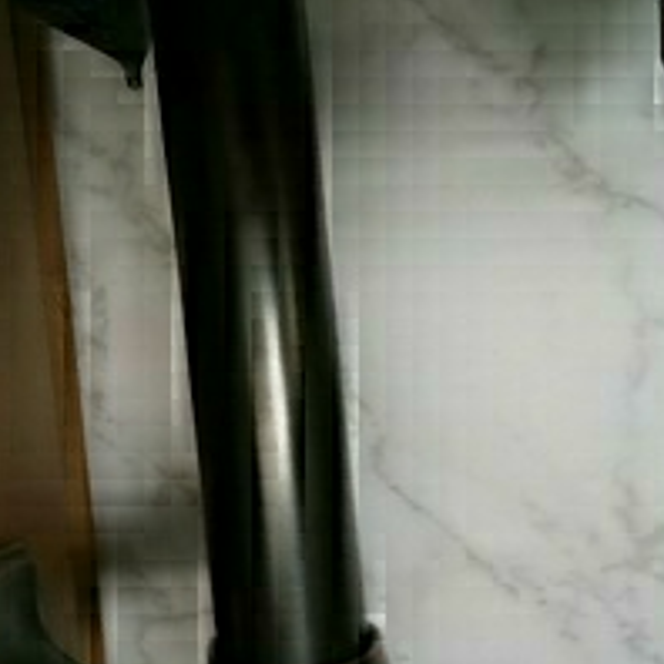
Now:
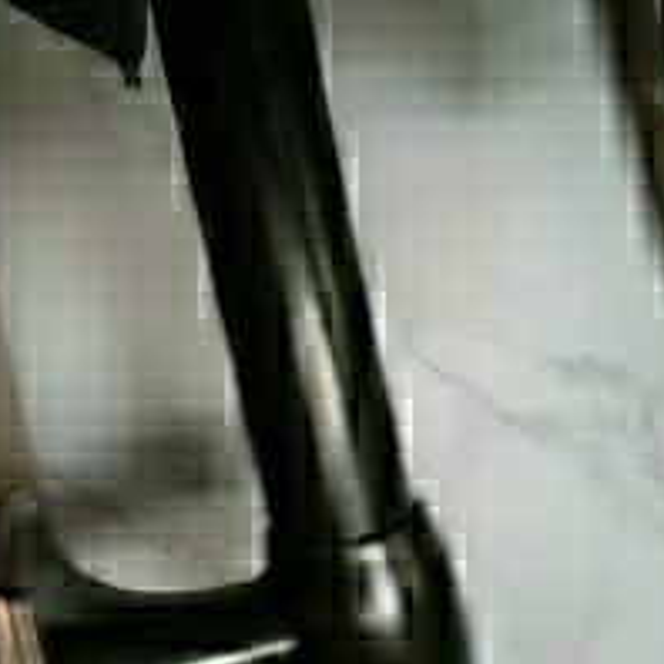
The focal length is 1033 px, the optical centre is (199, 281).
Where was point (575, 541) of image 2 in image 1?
out of view
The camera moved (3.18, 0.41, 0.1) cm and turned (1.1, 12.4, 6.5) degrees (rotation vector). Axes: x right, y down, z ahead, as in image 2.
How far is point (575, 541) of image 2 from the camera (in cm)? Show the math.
Same point in image 1: out of view, so can't triangulate
Estimated depth ≈ 22.9 cm
